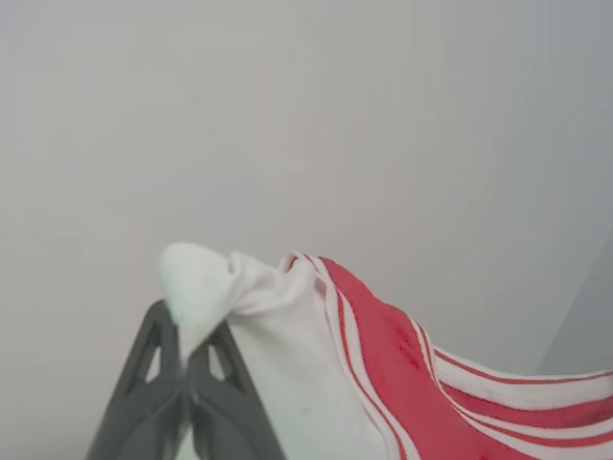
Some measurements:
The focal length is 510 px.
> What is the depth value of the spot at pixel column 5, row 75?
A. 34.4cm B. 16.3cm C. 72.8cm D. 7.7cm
A
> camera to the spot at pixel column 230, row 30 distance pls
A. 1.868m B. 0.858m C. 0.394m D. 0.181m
C
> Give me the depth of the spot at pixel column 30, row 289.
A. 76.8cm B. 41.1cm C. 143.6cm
B
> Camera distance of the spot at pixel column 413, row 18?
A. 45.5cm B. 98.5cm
A
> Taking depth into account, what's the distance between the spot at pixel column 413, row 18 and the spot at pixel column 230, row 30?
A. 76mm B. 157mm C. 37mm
B
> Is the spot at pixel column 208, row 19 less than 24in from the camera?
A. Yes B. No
A
